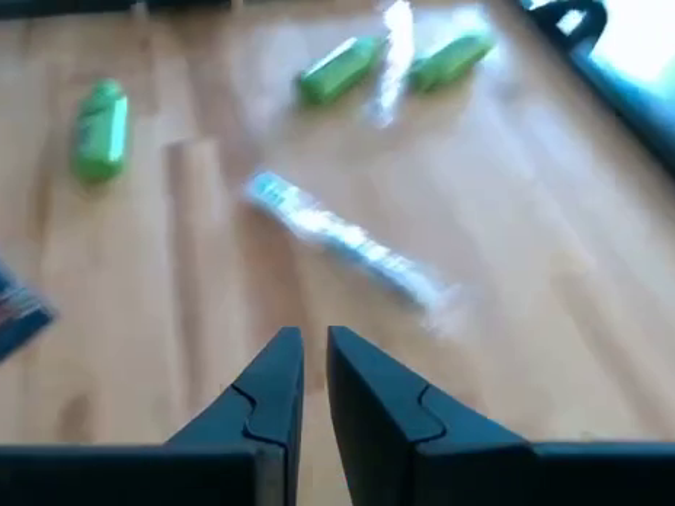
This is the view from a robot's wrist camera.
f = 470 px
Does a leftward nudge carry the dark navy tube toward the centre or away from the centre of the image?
Away from the centre.
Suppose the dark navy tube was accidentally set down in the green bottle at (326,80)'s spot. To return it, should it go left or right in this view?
Left.
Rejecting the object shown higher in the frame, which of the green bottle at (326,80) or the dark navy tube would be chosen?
The dark navy tube.
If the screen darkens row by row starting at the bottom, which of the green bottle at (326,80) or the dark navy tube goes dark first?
The dark navy tube.
